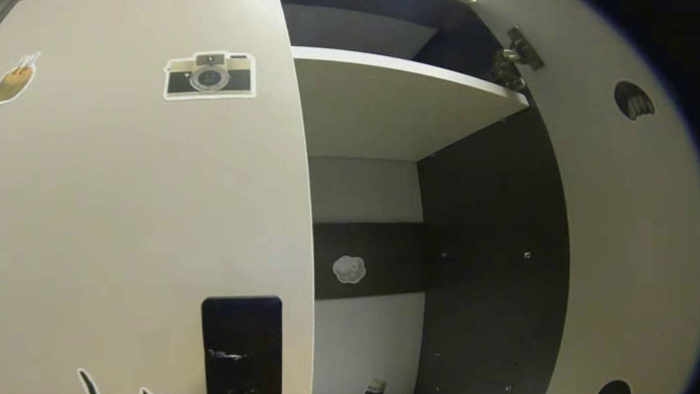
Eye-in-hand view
Q1. Can you tell how far the white shelf near (386,100) is from the camera? Answer in a sentence.
A1. The distance from the camera to the white shelf near (386,100) is 31.4 cm.

Q2. Please give distance of the white shelf near (386,100) from the spot at (228,339). Answer in a sentence.
A2. The distance separating the white shelf near (386,100) and the spot at (228,339) is roughly 28.3 cm.

Q3. What depth would a depth sensor at the camera report for the spot at (381,94)? Answer in a sentence.
A3. The camera's distance to the spot at (381,94) comes out to 30.4 cm.

